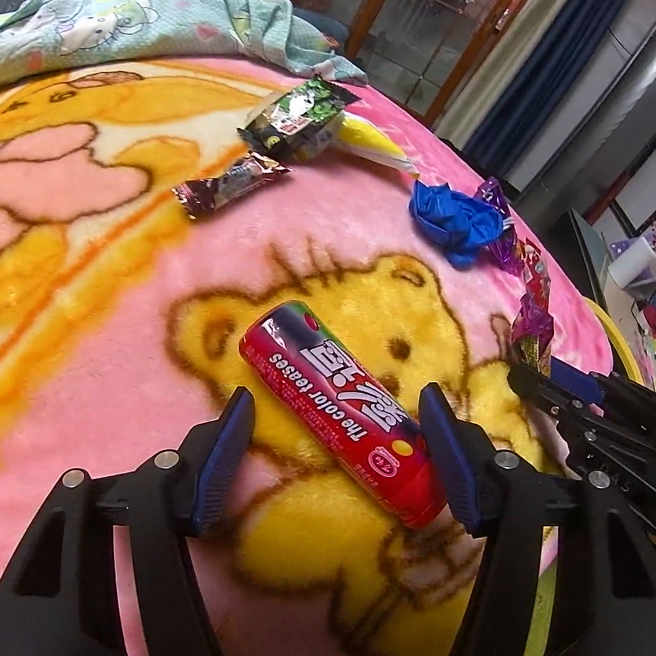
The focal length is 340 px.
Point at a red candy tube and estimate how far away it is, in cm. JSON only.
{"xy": [339, 404], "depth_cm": 10.5}
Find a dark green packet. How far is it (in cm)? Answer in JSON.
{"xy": [300, 118], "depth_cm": 20.4}
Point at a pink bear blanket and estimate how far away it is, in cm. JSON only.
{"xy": [76, 315], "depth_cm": 10.9}
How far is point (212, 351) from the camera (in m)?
0.126
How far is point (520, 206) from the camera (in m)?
1.710
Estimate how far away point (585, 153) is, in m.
1.274
